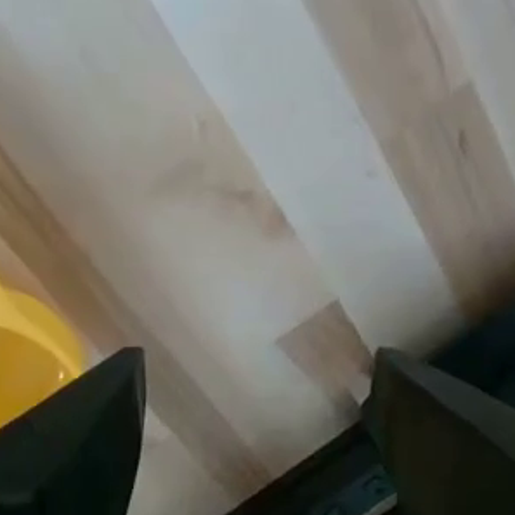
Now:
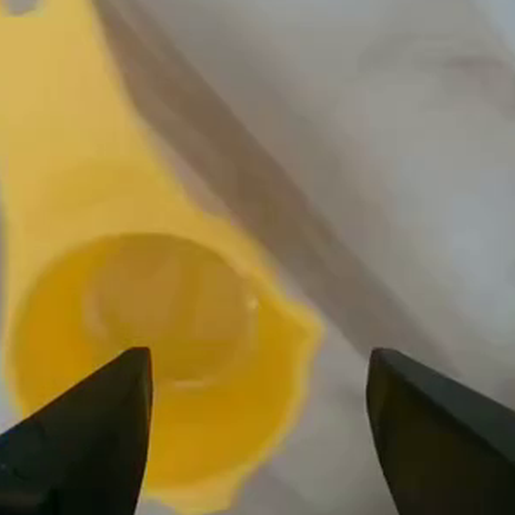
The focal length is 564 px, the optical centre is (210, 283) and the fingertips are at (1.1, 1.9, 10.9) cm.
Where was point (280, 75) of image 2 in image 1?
[97, 190]
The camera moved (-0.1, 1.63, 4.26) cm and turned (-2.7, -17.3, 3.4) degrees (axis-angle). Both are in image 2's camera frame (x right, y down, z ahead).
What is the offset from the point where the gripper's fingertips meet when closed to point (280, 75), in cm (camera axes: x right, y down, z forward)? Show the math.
Match in image 1: (97, 190)
Lens distortion: small
With the camera's turn undone = (97, 190) rotated by (2.7, 17.3, -3.4) degrees = (263, 166)
Parallax in y = 166 - 75 = 91 px
Pixels from centre = 166 - 283 = -117 px
Depth = (focal length × move down - pixels from centre × move ahead) / parallax = (564 × 1.63 - (-117) × 4.26) / 91 = (919.32 - (-498.42)) / 91 = 1417.74 / 91 = 15.6 cm
Right of the camera = (x - centre x) × depth / focal length = (280 - 210) × 15.6 / 564 = 1.9 cm
Down from the camera = (y - centre y) × depth / focal length = (75 - 283) × 15.6 / 564 = -5.8 cm
Offset = (right, down, depth) - fingertips = (1.9, -5.8, 15.6) - (1.1, 1.9, 10.9) = (0.8, -7.7, 4.7) cm
Between the fingers? no
